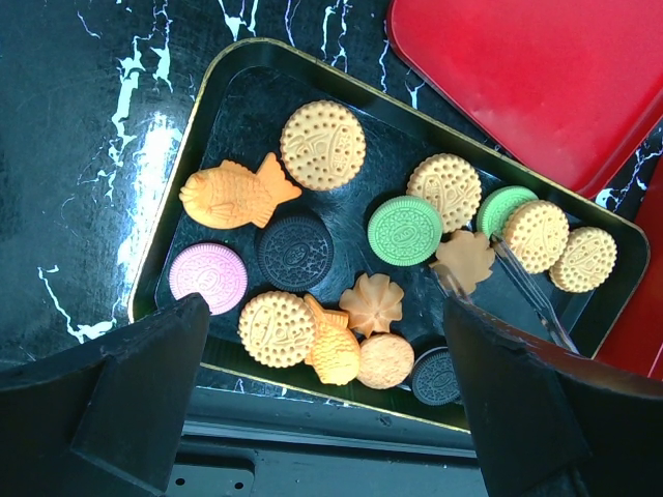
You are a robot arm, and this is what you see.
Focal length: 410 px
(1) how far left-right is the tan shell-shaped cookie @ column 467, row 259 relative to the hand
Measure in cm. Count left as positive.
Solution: -8.7
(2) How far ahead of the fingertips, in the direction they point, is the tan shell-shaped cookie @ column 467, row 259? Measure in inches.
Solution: 3.2
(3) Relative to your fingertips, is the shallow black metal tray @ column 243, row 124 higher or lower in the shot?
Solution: higher
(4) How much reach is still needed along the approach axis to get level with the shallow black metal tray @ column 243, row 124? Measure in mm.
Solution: 115
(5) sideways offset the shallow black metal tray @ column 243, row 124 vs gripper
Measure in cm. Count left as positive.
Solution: 4.8
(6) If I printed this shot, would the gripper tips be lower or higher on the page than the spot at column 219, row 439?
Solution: higher
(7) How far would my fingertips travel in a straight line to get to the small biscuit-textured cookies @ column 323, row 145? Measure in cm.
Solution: 10.7
